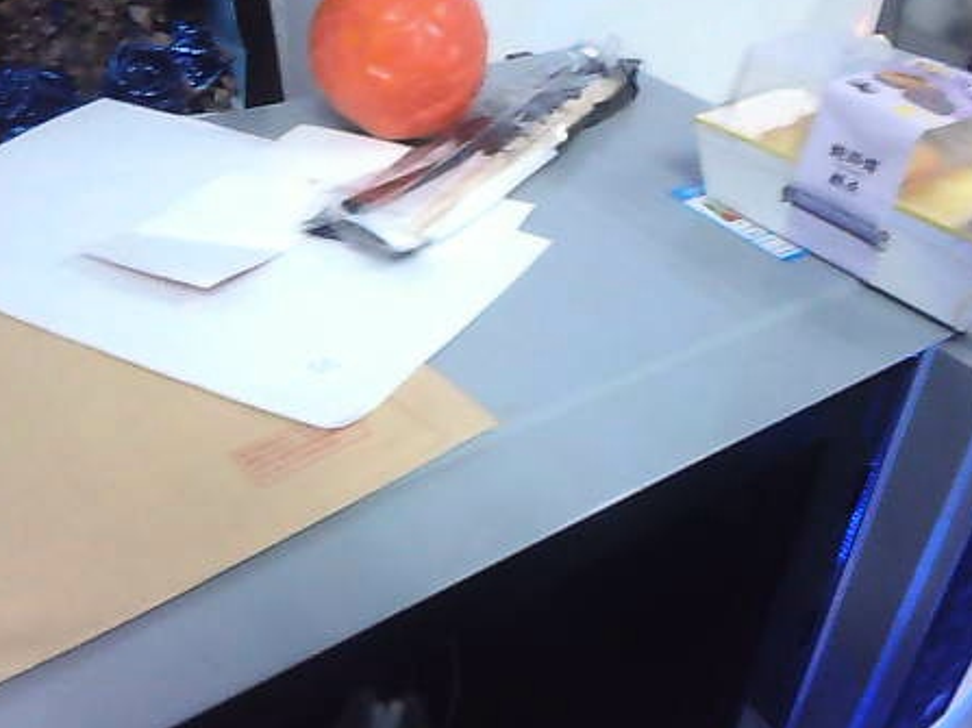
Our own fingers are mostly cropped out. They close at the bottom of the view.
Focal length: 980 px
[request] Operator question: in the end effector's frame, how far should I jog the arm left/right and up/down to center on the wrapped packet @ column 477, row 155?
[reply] right 0.4 centimeters; down 5.6 centimeters
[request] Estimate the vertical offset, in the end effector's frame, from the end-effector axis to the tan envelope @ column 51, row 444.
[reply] down 7.5 centimeters
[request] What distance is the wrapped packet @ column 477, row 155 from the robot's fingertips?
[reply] roughly 31.9 centimeters
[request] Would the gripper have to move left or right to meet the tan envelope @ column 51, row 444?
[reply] left
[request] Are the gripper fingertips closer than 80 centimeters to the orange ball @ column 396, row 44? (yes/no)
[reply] yes
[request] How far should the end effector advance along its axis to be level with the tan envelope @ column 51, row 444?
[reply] roughly 14.4 centimeters
